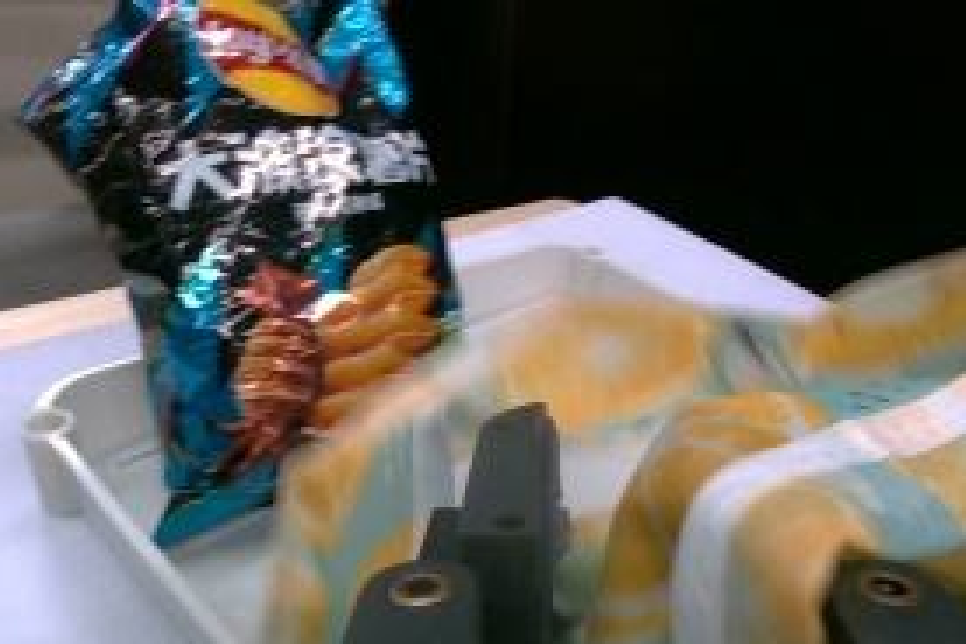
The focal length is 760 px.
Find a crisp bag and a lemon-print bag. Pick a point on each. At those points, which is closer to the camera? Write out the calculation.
Crisp bag: at (215, 113), depth ≈ 25.4 cm
Lemon-print bag: at (768, 435), depth ≈ 9.6 cm
Compare the depths: 9.6 < 25.4
Closer to the camera: lemon-print bag
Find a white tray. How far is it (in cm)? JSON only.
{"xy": [670, 260], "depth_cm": 57.9}
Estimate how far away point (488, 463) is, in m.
0.096
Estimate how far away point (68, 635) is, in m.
0.236
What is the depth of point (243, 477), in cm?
26.0
